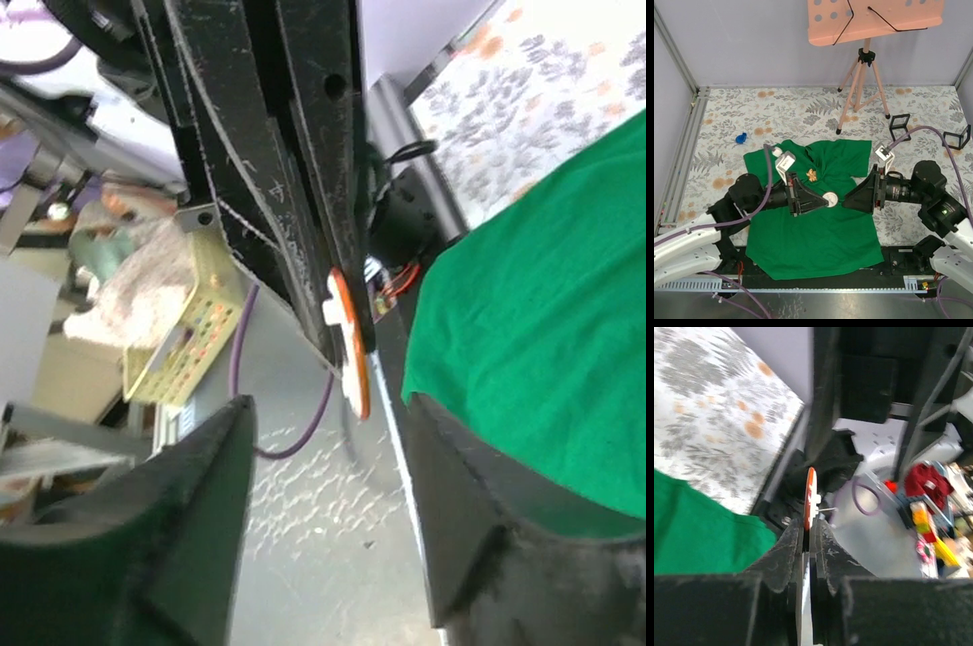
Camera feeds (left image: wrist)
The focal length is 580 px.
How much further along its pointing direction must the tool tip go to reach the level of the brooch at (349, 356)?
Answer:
The brooch at (349, 356): 0.8 inches.
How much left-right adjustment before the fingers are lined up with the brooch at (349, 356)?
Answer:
Best guess: 0.2 inches to the right.
